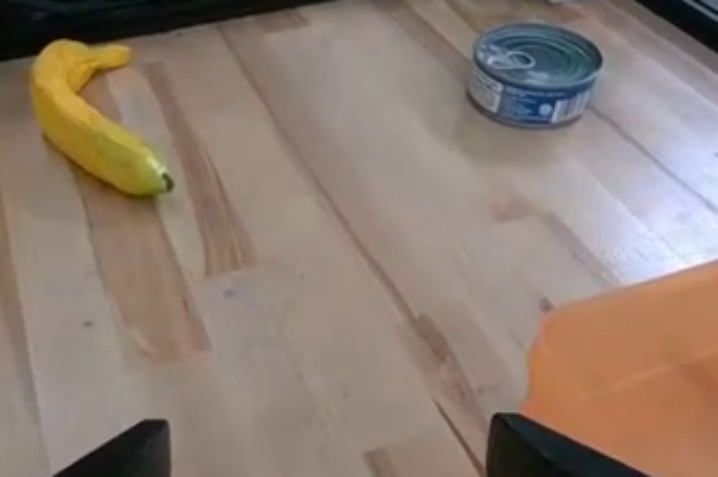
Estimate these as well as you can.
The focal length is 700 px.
### More than 0.15 metres wide: is that true of the blue-labelled metal tin?
(a) No (b) Yes
a

### I want to know how far the banana at 97,145 is from the blue-labelled metal tin at 536,63.
(a) 0.293 metres (b) 0.528 metres (c) 0.950 metres
a

